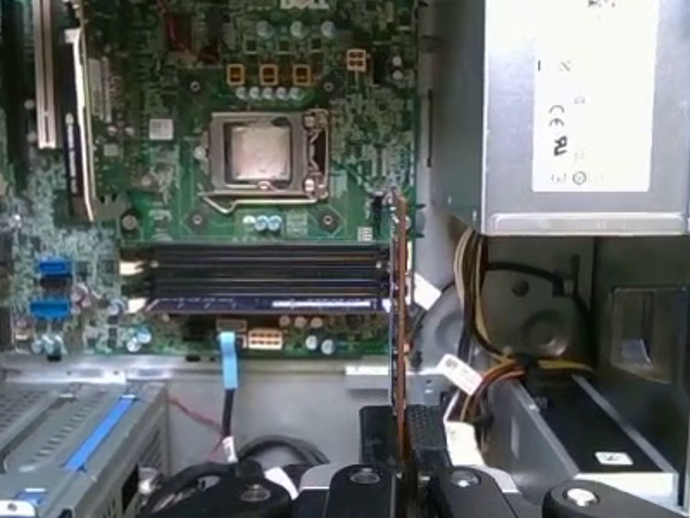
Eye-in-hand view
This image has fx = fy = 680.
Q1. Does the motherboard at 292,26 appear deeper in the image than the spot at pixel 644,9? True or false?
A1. true

